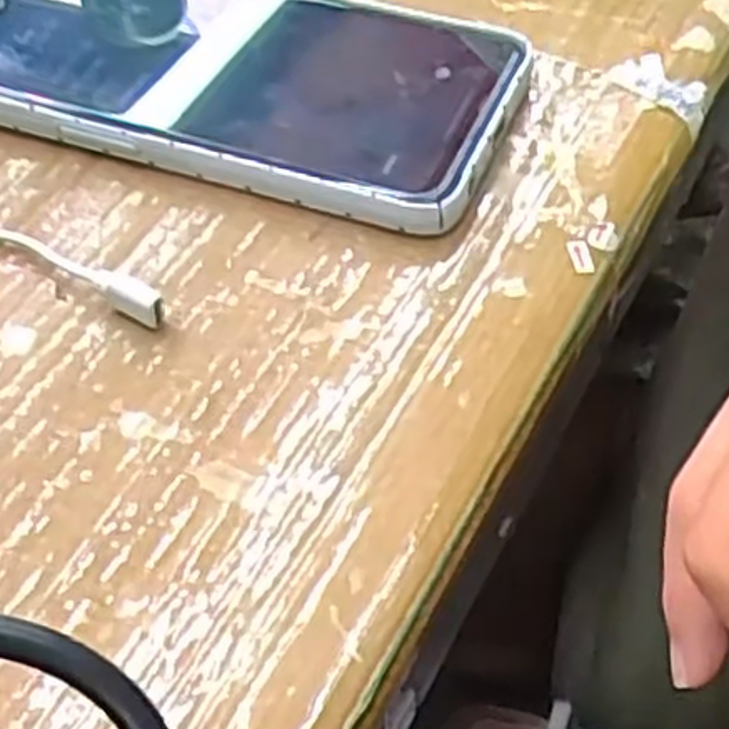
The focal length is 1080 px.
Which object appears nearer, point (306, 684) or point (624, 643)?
point (306, 684)

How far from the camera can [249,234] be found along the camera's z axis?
0.940ft

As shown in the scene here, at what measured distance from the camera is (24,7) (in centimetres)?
33.3

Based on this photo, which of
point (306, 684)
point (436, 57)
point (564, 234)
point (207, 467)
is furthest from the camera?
point (436, 57)

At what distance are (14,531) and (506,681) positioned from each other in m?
0.76

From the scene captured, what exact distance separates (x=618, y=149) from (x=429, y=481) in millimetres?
120

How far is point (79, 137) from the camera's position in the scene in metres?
0.31

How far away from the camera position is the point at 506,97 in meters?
0.30

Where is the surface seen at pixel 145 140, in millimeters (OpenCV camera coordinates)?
(-58, -60, 296)

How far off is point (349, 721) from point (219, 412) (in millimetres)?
79

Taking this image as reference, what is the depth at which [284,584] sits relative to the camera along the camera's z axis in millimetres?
223

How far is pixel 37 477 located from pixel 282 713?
79 mm

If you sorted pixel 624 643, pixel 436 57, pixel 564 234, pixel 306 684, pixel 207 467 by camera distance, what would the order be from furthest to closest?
pixel 624 643
pixel 436 57
pixel 564 234
pixel 207 467
pixel 306 684

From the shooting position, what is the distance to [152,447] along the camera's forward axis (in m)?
0.25

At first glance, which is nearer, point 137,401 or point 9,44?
point 137,401

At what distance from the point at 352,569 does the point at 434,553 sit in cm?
1.8

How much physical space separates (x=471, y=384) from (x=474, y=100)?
9.1cm

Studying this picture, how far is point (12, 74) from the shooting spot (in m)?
0.32

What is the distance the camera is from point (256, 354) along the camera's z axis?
260 millimetres

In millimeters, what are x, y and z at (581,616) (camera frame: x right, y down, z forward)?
(163, 189, 801)

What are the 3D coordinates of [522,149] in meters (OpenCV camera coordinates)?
(0.043, -0.059, 0.296)

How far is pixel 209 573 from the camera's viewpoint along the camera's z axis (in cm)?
22.6
